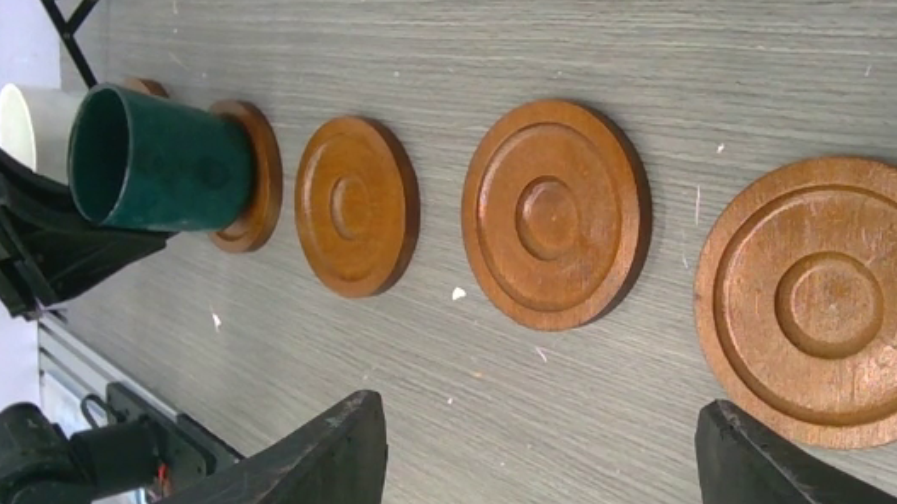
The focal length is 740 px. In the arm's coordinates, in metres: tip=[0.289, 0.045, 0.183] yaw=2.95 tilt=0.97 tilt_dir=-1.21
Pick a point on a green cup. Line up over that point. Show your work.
Green cup: at (159, 159)
Going straight down, the gripper lands at: (812, 337)
Offset right in the picture ≈ -0.386 m
Offset up in the picture ≈ 0.090 m
Picture right, in the arm's axes = (cos(yaw), sin(yaw)) = (cos(2.95), sin(2.95)) = (-0.982, 0.190)
Picture up, in the arm's axes = (-sin(yaw), cos(yaw)) = (-0.190, -0.982)
Move = offset right · picture right + offset up · picture up = -0.386 · (-0.982, 0.190) + 0.090 · (-0.190, -0.982) = (0.362, -0.162) m
Goal = tip + move = (0.289, 0.045) + (0.362, -0.162) = (0.651, -0.117) m
Distance to move = √(0.362² + (-0.162)²) = 0.397 m
Lined up already (within 0.02 m)? 0.397 ≥ 0.02, so no
